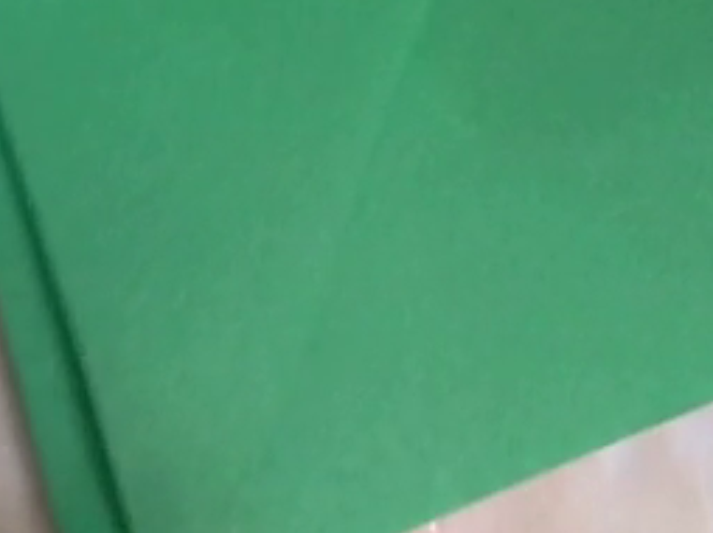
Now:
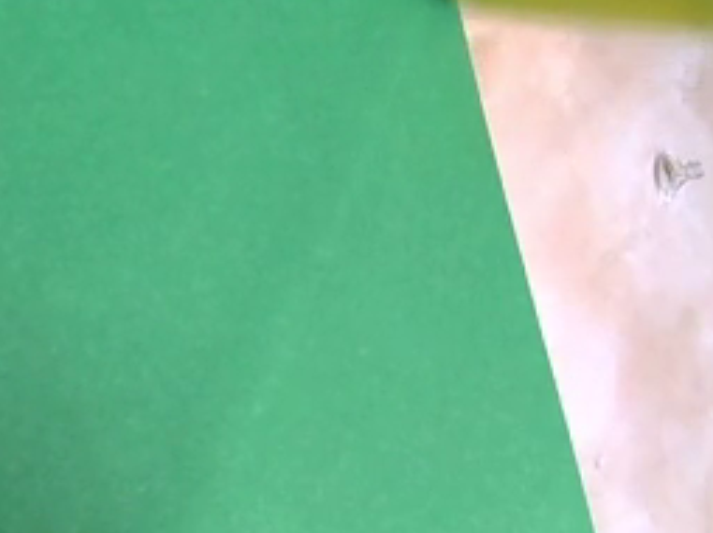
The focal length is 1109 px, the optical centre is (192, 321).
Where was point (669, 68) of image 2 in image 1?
out of view
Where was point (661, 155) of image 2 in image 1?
out of view
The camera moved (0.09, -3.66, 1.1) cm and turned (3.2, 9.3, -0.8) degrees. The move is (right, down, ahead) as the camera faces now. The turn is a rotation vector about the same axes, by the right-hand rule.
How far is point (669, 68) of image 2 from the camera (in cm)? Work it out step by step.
In image 1: out of view, so can't triangulate
Depth by eye: about 15.8 cm
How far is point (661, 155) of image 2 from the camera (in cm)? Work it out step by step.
In image 1: out of view, so can't triangulate
Depth by eye: about 15.5 cm
